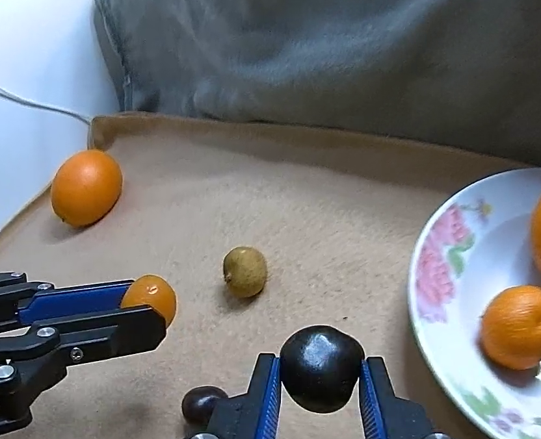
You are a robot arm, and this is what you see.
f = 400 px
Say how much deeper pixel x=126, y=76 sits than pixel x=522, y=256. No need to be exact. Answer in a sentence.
The camera's distance to pixel x=126, y=76 is greater than its distance to pixel x=522, y=256 by 26 centimetres.

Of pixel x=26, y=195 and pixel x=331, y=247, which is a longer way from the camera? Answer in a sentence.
In terms of distance to the camera, between pixel x=26, y=195 and pixel x=331, y=247 the larger belongs to pixel x=26, y=195.

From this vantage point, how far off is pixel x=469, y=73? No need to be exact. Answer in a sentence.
Seen from the camera, pixel x=469, y=73 lies at a depth of 20 centimetres.

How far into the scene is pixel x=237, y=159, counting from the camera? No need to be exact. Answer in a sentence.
Relative to the camera, pixel x=237, y=159 sits at a depth of 34 centimetres.

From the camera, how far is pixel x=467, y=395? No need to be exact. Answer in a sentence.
From the lens, pixel x=467, y=395 is about 12 centimetres away.

